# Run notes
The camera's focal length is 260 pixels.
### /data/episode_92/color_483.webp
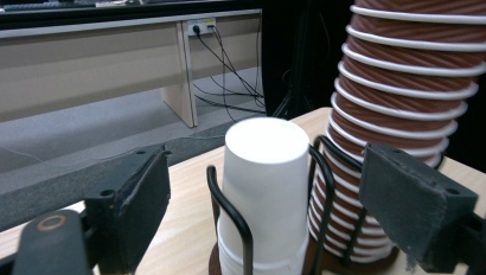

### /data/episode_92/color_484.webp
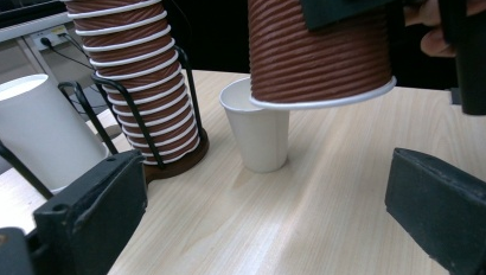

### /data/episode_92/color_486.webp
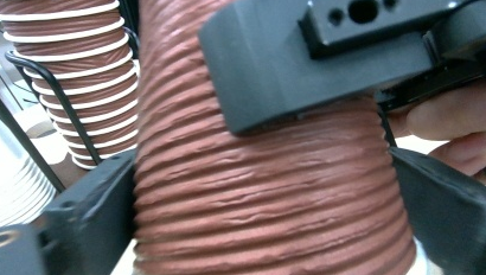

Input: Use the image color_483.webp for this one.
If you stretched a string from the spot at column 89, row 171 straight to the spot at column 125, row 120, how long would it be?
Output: Looks like 0.55 m.
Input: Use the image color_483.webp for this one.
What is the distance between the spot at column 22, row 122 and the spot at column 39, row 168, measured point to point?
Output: Straight line: 0.68 m.
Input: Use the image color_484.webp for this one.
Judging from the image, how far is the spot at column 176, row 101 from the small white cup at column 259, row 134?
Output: About 0.10 m apart.
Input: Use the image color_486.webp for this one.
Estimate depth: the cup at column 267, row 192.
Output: It's about 0.05 m away.
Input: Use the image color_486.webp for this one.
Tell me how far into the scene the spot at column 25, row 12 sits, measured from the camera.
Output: It's 0.18 m away.
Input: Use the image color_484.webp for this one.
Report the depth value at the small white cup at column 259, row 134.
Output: Somewhere near 0.25 m.
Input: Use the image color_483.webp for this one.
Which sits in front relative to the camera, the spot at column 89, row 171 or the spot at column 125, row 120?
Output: The spot at column 89, row 171 is closer.
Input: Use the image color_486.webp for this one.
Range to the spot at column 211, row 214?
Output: Looks like 0.06 m.
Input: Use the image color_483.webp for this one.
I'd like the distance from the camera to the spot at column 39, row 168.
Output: That's 1.40 m.
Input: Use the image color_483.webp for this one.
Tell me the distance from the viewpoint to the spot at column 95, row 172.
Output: Close to 1.37 m.
